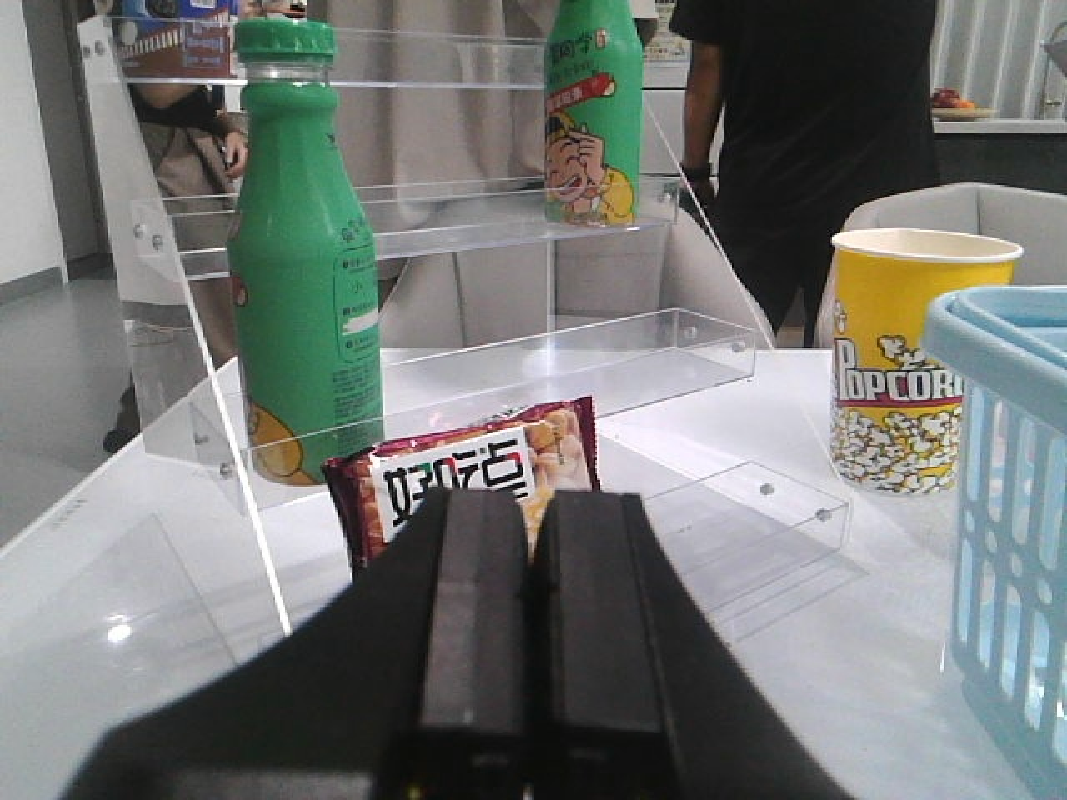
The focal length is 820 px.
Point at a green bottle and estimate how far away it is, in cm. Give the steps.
Location: (302, 240)
Endpoints: (228, 257), (372, 240)
Span in pixels = √((372 − 228)² + (257 − 240)²) = 145 px
Real span ≈ 6.2 cm
Depth = focal length × real span ÷ span in pixels = 820 × 6.2 ÷ 145 = 35.1 cm
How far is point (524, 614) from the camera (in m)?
0.087
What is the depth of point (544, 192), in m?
0.554
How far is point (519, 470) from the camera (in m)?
0.389
